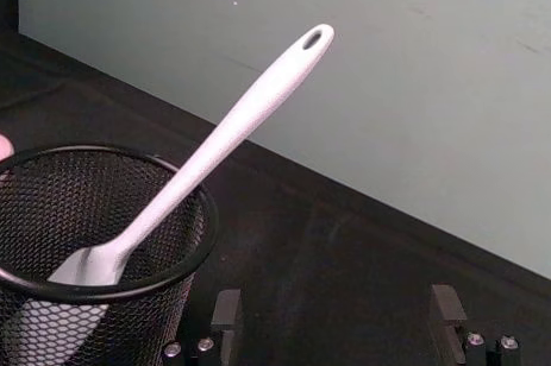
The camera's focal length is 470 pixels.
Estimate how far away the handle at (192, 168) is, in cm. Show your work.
Physical size ~ 13.5 cm
Edges: (112, 251), (331, 28)
Apparent size = sqrt((331 - 112)**2 + (251 - 28)**2) = 313 px
Depth = focal length * physical size / apparent size = 470 * 13.5 / 313 = 20.3 cm
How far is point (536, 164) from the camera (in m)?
0.672
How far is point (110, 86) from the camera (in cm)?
45.3
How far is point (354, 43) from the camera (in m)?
0.689
